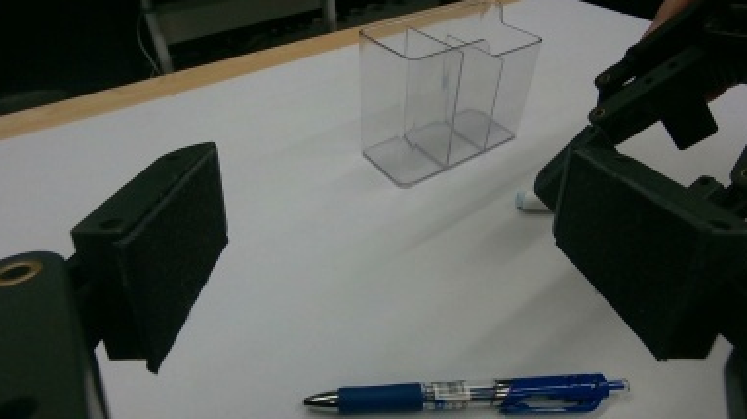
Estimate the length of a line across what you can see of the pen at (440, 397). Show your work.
True size ≈ 14.4 cm
Edges: (305, 401), (613, 392)
Size in pixels = √((613 − 305)² + (401 − 392)²) = 308 px
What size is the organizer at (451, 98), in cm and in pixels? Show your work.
True size ≈ 13.8 cm
Edges: (360, 113), (533, 74)
Size in pixels = √((533 − 360)² + (113 − 74)²) = 177 px
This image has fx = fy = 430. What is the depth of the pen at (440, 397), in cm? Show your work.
Distance from the camera = focal length × true size / size in pixels = 430 × 14.4 / 308 = 20.1 cm
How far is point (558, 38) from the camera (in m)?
0.544
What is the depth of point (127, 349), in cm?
6.9
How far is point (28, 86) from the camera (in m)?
1.701
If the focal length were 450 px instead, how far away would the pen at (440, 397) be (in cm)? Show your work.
Distance from the camera = focal length × true size / size in pixels = 450 × 14.4 / 308 = 21.0 cm
